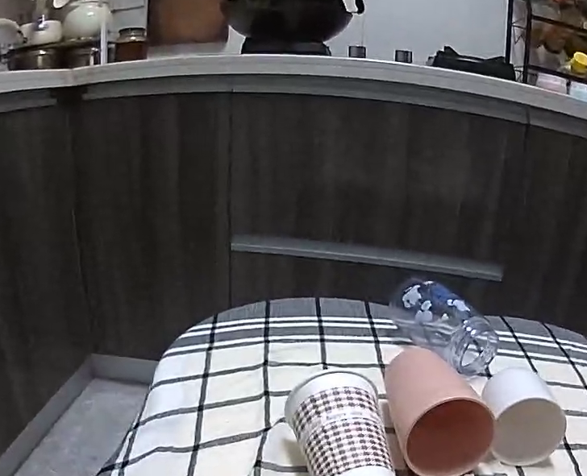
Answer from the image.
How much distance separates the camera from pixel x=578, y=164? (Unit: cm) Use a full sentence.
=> The camera sees pixel x=578, y=164 at a depth of 89.8 centimetres.
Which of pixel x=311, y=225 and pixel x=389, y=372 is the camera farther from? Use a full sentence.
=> Of pixel x=311, y=225 and pixel x=389, y=372, the one farther from the camera is pixel x=311, y=225.
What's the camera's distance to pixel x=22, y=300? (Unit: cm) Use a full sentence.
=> From where the picture was taken, pixel x=22, y=300 is about 90.4 centimetres away.
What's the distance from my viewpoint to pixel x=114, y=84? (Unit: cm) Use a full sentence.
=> The z-distance from the camera to pixel x=114, y=84 is 100.1 centimetres.
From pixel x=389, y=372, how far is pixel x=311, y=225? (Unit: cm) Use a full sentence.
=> The real-world distance between pixel x=389, y=372 and pixel x=311, y=225 is approximately 64.6 centimetres.
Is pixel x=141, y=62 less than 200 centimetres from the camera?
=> yes
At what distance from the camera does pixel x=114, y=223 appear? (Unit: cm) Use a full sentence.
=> Pixel x=114, y=223 sits 109.3 centimetres from the camera.
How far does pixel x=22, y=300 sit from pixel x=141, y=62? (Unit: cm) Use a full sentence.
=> The distance of pixel x=141, y=62 from pixel x=22, y=300 is about 54.4 centimetres.
